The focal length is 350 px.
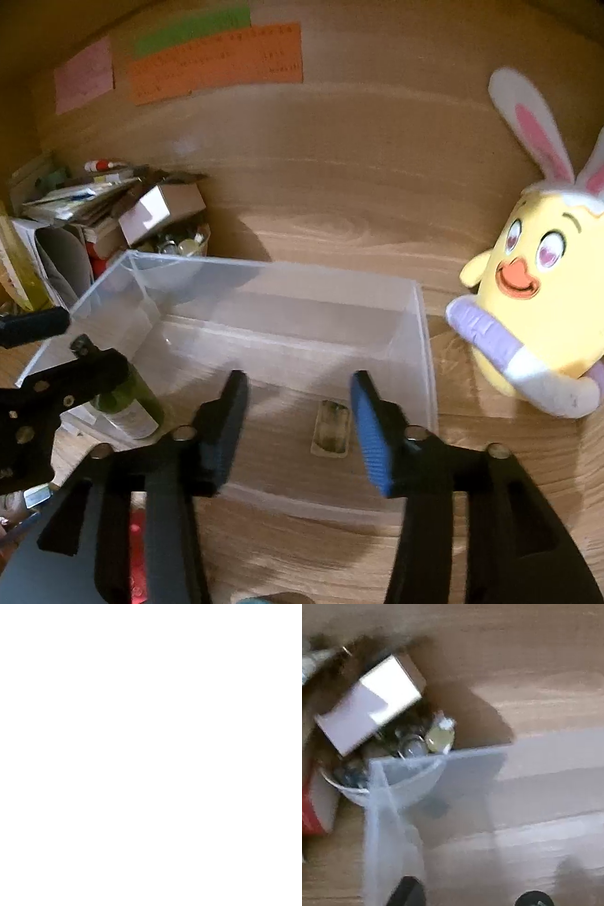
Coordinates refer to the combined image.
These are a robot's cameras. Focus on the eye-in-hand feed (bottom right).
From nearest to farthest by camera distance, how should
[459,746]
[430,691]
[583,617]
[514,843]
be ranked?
1. [514,843]
2. [583,617]
3. [430,691]
4. [459,746]

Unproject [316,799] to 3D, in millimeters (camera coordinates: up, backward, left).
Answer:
(-30, -247, 103)

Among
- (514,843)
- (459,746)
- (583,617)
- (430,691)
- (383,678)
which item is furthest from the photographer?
(459,746)

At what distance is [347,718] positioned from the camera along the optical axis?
236mm

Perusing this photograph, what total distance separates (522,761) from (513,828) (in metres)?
0.065

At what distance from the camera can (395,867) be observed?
0.609 feet

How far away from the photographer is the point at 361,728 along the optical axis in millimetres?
240

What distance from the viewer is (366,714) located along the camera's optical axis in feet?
0.774

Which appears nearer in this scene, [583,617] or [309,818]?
[309,818]

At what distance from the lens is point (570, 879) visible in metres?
0.218

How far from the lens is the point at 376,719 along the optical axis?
0.781ft

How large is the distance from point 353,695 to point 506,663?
0.137 meters

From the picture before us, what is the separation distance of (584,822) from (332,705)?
0.666 ft

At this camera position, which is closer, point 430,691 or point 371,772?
point 371,772

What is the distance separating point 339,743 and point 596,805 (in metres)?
0.200

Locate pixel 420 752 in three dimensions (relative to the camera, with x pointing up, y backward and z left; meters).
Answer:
(0.002, -0.253, 0.023)

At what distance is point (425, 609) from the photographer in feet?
0.878

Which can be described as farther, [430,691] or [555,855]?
[430,691]

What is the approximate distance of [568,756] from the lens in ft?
0.727

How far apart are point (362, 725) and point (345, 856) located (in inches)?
3.97

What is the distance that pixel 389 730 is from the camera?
0.264 meters

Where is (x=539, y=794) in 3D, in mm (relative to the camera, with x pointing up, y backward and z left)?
(-28, -241, -61)

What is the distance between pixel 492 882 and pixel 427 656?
0.618 feet
